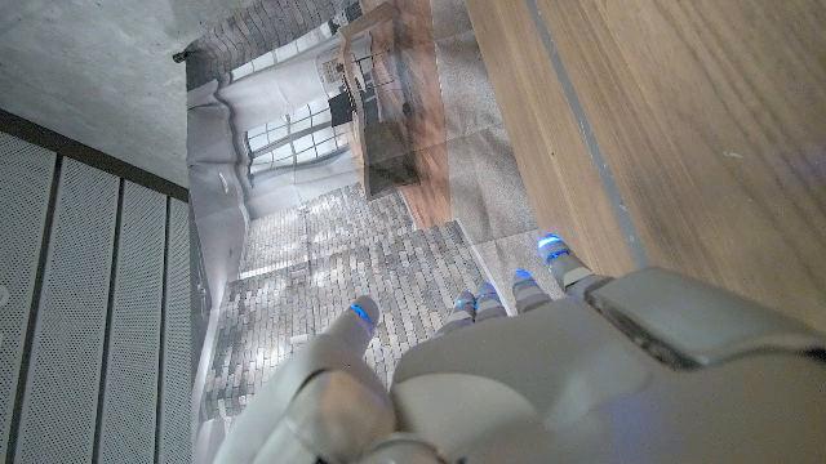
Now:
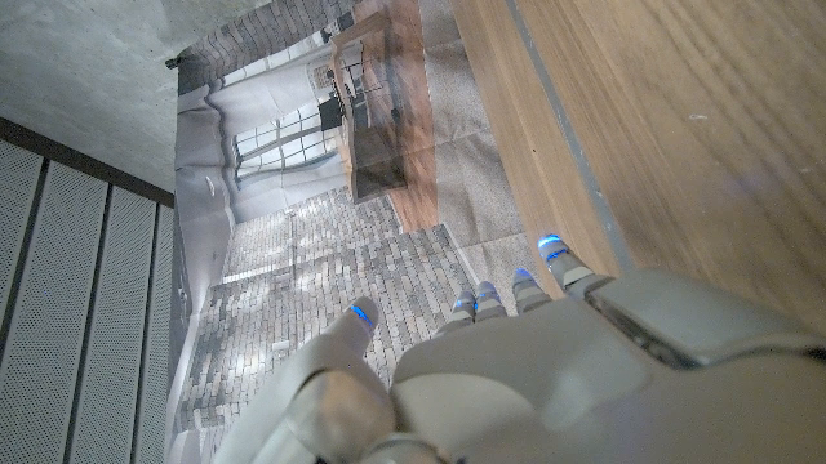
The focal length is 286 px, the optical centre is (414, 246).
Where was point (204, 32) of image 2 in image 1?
[210, 25]
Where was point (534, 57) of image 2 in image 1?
[557, 64]
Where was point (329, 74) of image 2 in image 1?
[339, 68]
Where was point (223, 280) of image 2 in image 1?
[240, 276]
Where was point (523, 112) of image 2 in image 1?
[541, 115]
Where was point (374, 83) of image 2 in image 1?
[385, 76]
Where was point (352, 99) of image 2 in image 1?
[363, 94]
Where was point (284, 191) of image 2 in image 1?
[297, 187]
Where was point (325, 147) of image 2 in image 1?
[337, 143]
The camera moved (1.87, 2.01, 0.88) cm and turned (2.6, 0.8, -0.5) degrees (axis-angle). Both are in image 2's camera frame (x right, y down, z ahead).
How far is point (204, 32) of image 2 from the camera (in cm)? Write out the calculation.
Same point in image 1: (210, 25)
Lens distortion: small, but non-square pixels can throw off triangulation
Depth ≈ 90.2 cm
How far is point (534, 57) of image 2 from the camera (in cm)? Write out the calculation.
Same point in image 1: (557, 64)
Lens distortion: small, but non-square pixels can throw off triangulation
Depth ≈ 27.3 cm
